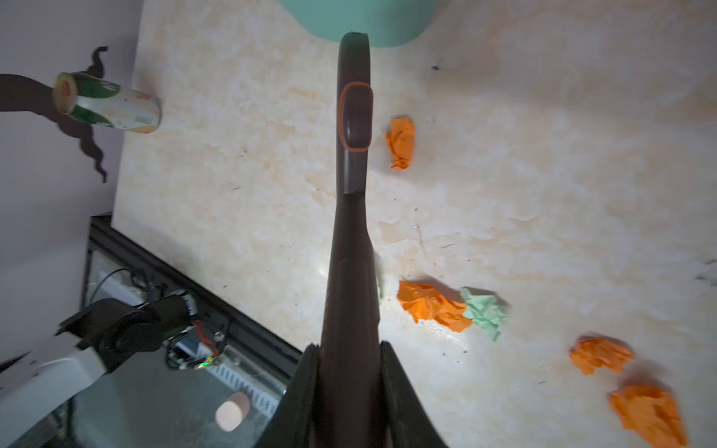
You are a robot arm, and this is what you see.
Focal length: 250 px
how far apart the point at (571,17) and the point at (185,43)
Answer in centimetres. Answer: Straight line: 53.4 centimetres.
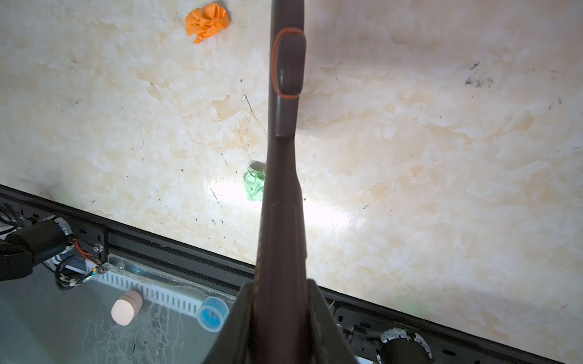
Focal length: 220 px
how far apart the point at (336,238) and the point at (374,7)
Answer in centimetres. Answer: Straight line: 26.9 centimetres.
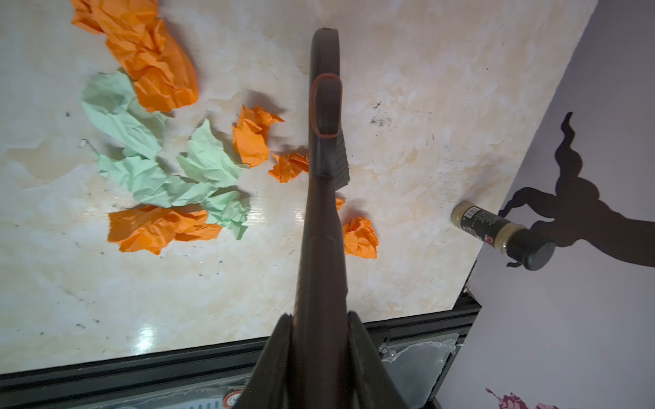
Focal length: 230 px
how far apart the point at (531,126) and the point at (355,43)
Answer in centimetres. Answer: Straight line: 29.4 centimetres.
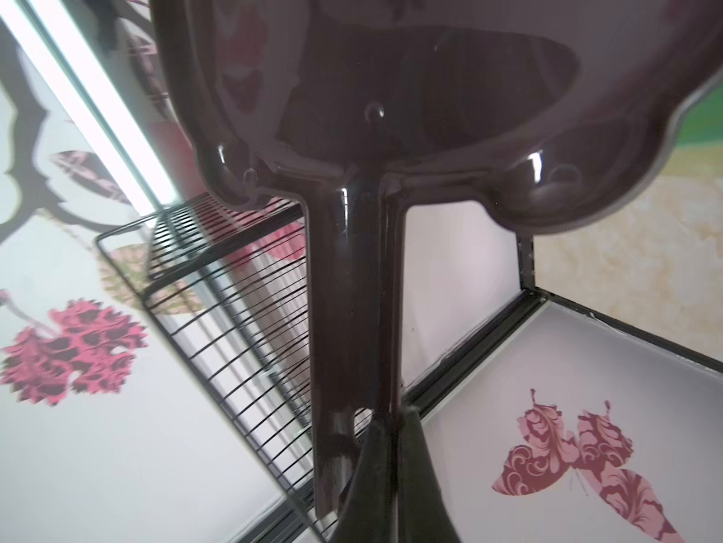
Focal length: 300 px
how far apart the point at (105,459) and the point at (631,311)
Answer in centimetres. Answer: Straight line: 60.1 centimetres.
